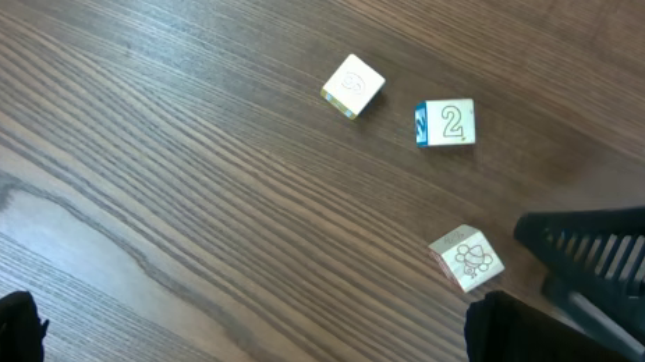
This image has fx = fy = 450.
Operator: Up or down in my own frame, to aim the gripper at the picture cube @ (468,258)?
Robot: down
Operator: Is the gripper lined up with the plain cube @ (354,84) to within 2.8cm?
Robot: no
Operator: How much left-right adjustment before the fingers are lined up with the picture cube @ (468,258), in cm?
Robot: 13.3cm right
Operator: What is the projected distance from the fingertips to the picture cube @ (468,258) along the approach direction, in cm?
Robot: approx. 16.0cm
